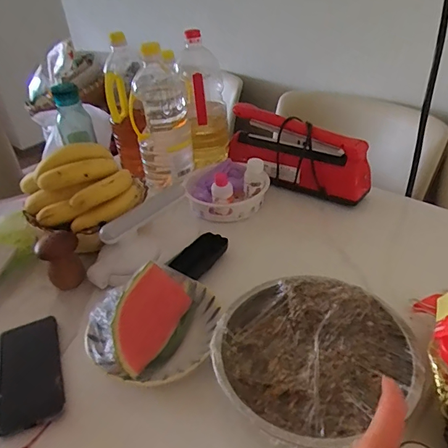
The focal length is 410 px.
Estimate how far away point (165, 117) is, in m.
0.732
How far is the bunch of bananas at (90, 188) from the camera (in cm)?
69.7
